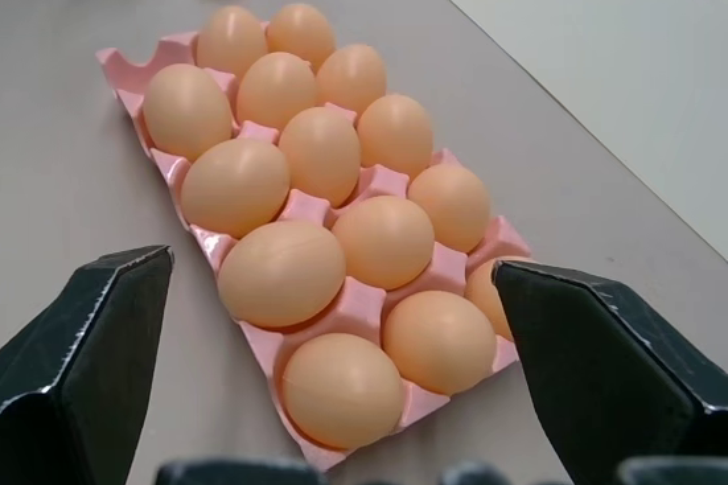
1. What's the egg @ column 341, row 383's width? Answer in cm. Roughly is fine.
Around 4 centimeters.
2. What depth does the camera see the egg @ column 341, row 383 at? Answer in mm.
Around 171 millimeters.
